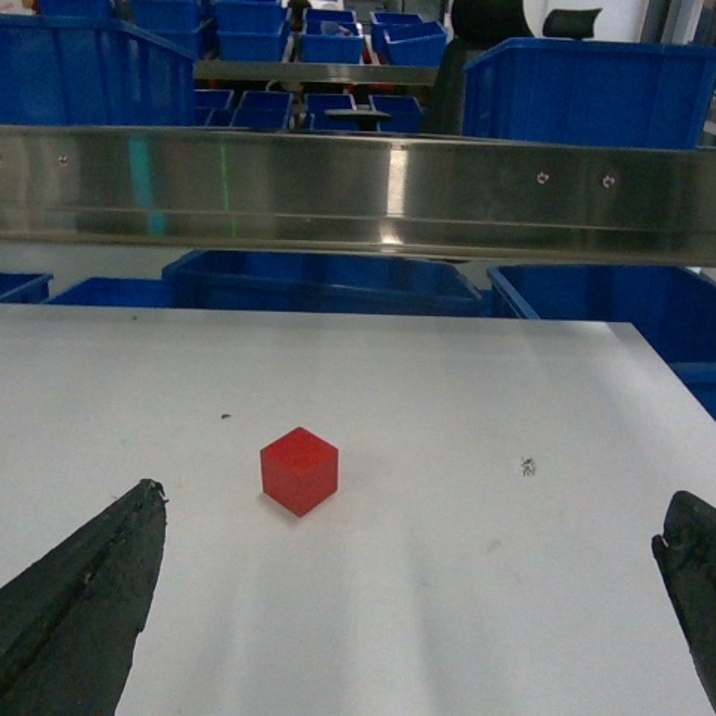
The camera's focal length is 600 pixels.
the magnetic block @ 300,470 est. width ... 2.1 in.
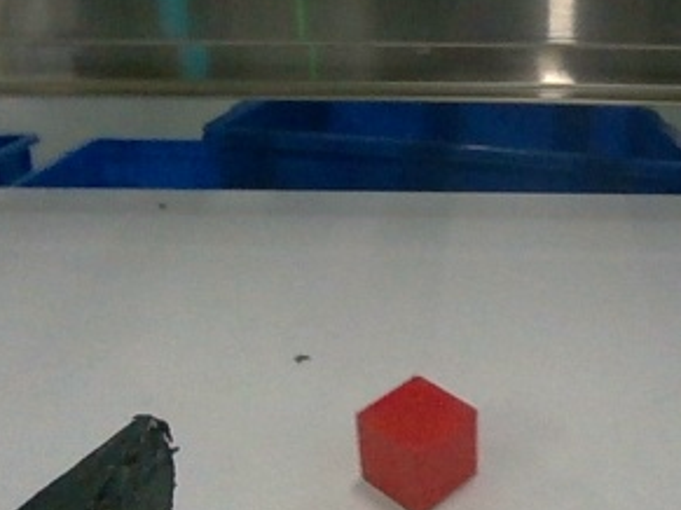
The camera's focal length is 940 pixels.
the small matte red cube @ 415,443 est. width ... 2.0 in.
